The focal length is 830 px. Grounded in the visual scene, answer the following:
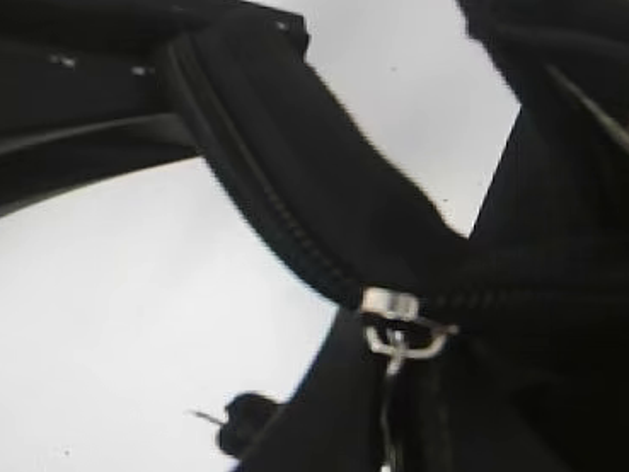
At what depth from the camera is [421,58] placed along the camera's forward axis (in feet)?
1.09

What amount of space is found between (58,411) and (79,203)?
0.302 ft

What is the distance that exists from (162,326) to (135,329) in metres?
0.01

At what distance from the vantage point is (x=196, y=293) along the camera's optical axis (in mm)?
364

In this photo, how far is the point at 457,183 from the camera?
0.32m

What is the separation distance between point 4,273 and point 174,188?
0.10 metres

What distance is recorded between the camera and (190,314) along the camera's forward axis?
36.5cm

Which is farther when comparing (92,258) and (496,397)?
(92,258)

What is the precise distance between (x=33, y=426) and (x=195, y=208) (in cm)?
12.3

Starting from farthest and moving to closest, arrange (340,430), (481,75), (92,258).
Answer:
1. (92,258)
2. (481,75)
3. (340,430)

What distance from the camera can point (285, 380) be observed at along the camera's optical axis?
0.34 meters

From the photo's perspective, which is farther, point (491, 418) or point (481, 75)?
point (481, 75)

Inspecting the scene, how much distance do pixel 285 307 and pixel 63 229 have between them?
118 millimetres

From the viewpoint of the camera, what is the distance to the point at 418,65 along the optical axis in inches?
13.08

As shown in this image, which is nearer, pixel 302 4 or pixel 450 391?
pixel 450 391

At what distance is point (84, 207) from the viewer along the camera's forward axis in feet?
1.29

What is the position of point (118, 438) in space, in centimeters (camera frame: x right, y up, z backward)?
(-8.3, -8.6, -37.5)

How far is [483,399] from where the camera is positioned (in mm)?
90

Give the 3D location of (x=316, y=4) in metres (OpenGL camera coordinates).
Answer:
(0.001, 0.099, -0.354)

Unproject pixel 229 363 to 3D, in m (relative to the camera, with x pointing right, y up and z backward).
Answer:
(-0.035, -0.053, -0.355)

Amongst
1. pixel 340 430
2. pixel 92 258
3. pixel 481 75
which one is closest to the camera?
pixel 340 430

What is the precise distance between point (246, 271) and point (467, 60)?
0.13 m

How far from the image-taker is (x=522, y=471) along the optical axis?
0.08m
